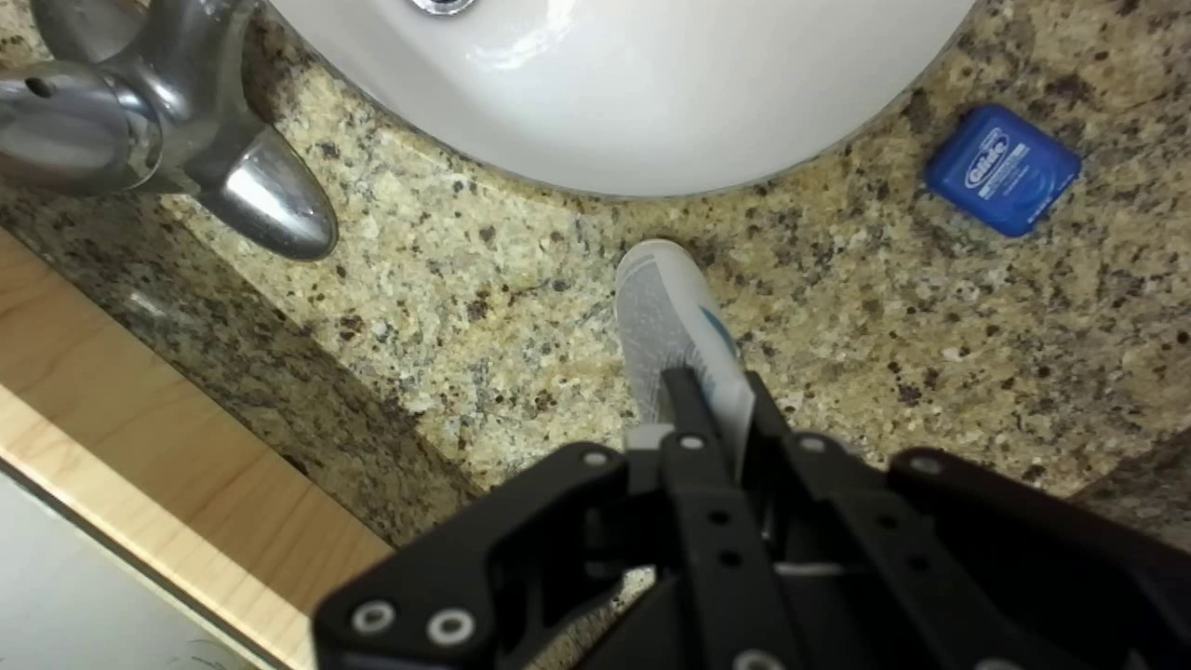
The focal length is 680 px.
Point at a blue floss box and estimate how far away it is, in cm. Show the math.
Location: (1004, 169)
Edges: (950, 137), (1053, 203)
Apparent size = sqrt((1053 - 950)**2 + (203 - 137)**2) = 122 px
Real size ~ 5.0 cm
Depth = focal length * real size / apparent size = 680 * 5.0 / 122 = 27.9 cm
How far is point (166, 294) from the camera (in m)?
0.303
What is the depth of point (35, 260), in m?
0.261
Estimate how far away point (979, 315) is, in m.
0.328
